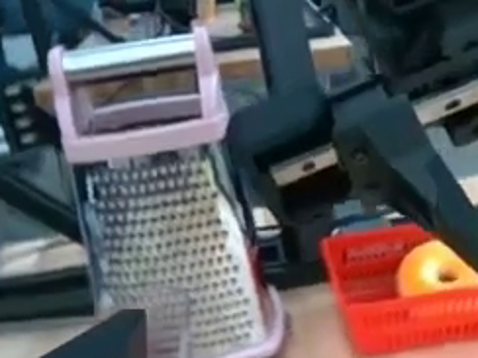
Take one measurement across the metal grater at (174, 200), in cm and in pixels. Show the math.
True size ≈ 11.4 cm
Edges: (83, 225), (233, 185)
Size in pixels = √((233 − 83)² + (225 − 185)²) = 155 px
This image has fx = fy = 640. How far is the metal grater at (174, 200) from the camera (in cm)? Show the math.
Depth = focal length × true size ÷ size in pixels = 640 × 11.4 ÷ 155 = 47.1 cm
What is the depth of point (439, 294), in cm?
49.0
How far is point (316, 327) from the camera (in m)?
0.551
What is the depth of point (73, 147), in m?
0.433
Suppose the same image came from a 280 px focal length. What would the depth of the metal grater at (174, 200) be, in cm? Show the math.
Depth = focal length × true size ÷ size in pixels = 280 × 11.4 ÷ 155 = 20.6 cm
